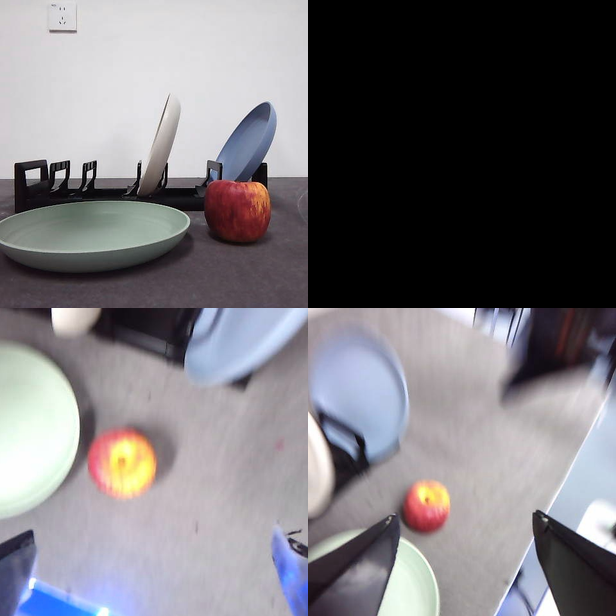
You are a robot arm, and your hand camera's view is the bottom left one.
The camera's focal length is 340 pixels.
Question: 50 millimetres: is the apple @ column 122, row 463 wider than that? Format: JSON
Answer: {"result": true}

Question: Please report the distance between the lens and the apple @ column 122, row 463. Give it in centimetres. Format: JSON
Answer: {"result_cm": 33.6}

